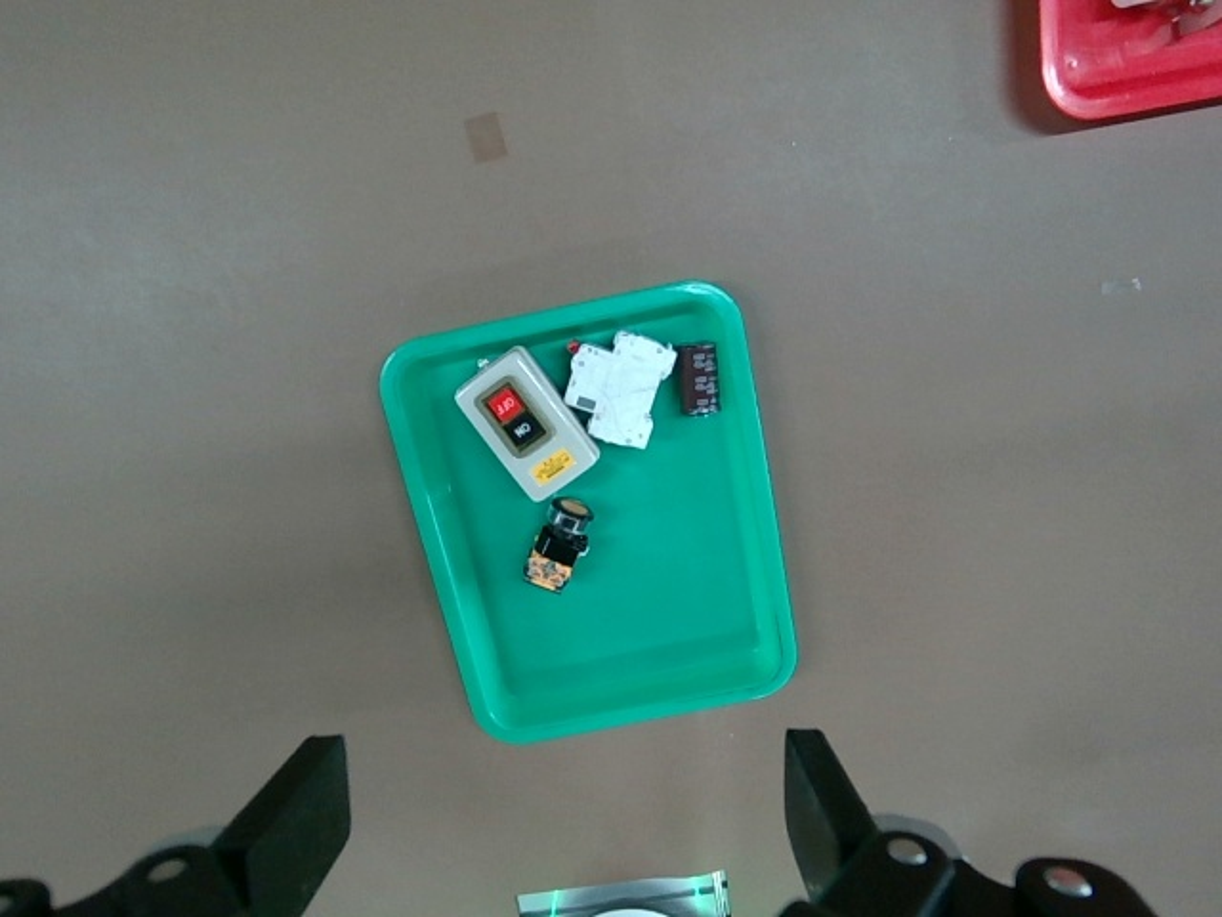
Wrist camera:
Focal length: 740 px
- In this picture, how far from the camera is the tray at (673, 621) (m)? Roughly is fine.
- That's 0.61 m.
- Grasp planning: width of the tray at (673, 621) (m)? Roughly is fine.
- It's about 0.27 m across.
